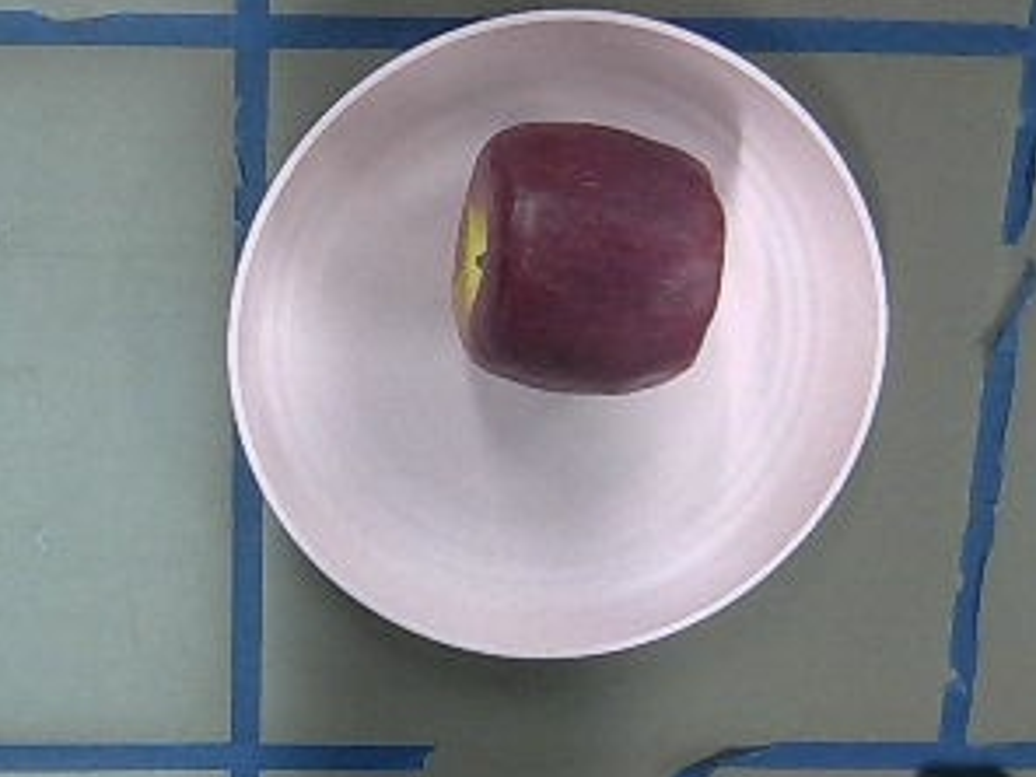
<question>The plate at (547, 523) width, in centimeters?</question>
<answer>19.8</answer>
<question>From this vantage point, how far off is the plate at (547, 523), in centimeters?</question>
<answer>52.7</answer>
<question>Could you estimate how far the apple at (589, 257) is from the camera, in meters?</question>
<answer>0.430</answer>
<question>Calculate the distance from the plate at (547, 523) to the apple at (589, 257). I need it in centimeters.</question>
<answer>12.4</answer>
